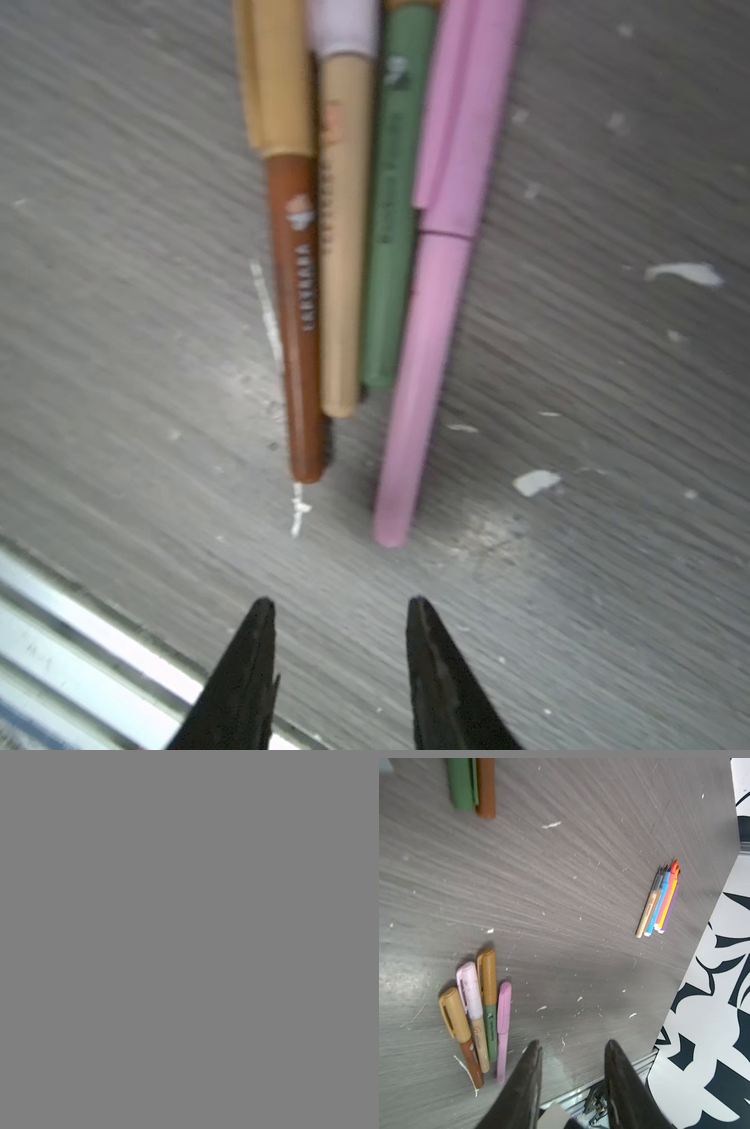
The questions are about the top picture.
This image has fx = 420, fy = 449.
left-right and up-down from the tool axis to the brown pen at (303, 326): 0.01 m left, then 0.05 m up
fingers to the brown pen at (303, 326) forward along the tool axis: 0.04 m
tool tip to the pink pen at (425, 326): 0.06 m
